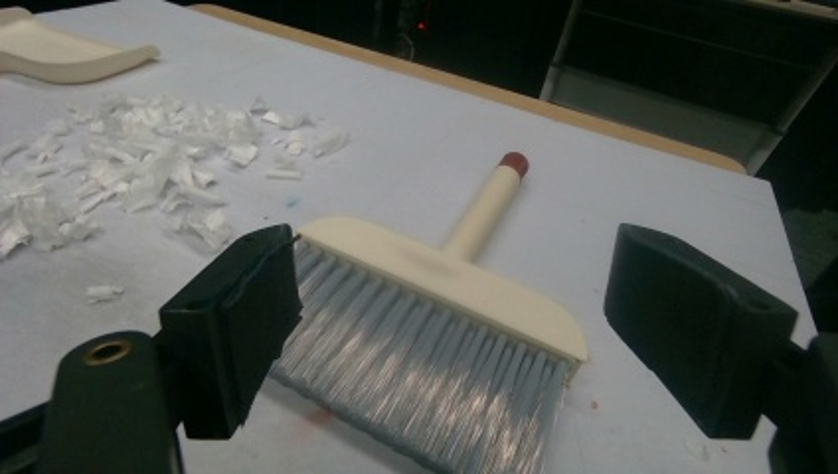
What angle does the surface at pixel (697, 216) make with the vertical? 90 deg
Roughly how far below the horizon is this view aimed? 40 deg
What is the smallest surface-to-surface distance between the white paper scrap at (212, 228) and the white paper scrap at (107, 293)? 4.8 cm
